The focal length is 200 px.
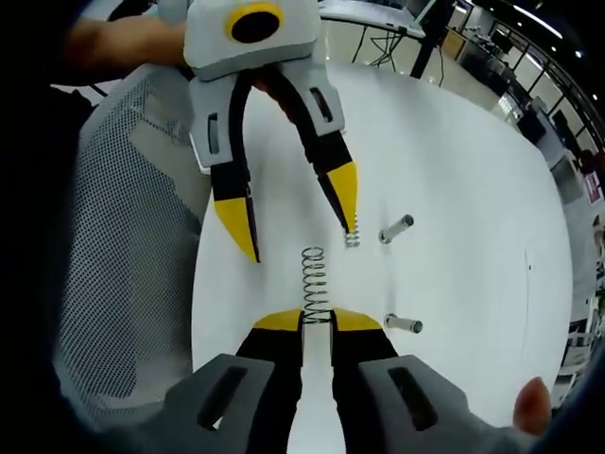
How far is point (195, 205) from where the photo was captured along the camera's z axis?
0.812 ft

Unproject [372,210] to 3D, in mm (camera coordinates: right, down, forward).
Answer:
(75, -17, 229)

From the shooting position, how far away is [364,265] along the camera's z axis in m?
0.206

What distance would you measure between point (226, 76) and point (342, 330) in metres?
0.153

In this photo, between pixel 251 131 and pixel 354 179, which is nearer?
pixel 354 179

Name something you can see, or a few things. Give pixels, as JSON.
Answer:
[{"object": "thin wire spring", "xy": [314, 278]}]

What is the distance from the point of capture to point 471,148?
0.962ft

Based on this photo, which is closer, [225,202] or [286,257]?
[225,202]

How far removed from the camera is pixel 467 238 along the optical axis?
0.733 ft

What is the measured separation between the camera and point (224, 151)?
0.344 ft

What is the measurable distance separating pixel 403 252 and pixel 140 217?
0.296 meters

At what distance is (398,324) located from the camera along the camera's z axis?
16.0 cm

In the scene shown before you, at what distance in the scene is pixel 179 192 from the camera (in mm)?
216

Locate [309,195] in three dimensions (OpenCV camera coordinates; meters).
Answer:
(0.000, -0.034, 0.232)

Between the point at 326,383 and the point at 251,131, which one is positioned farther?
the point at 251,131

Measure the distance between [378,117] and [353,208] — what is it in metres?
0.247

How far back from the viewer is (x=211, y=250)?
0.206 meters

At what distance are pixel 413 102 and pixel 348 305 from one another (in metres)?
0.405
